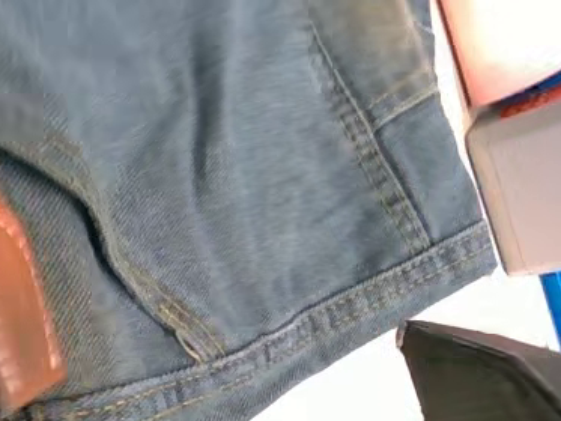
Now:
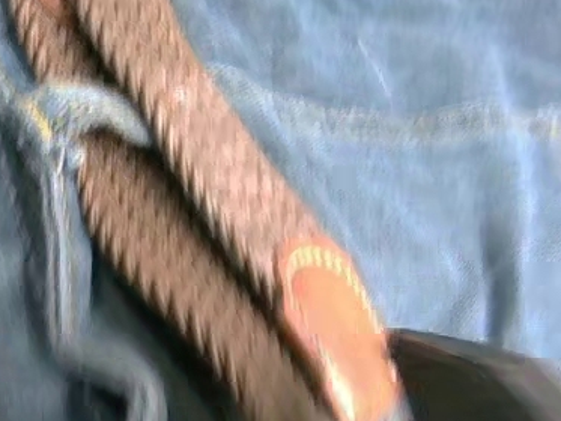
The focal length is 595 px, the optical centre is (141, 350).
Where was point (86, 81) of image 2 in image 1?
out of view
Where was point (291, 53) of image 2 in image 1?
out of view
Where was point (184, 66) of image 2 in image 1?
out of view
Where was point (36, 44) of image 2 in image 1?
out of view
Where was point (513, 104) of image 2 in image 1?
out of view
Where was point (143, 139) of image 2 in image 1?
out of view
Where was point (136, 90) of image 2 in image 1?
out of view
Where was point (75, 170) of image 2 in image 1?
out of view
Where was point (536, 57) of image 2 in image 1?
out of view
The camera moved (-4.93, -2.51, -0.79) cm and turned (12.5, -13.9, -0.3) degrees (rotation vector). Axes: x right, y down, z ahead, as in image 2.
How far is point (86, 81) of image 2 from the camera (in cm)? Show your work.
Same point in image 1: out of view, so can't triangulate
Depth by eye ~ 11.4 cm
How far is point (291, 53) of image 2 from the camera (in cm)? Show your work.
Same point in image 1: out of view, so can't triangulate
Depth by eye ~ 16.7 cm
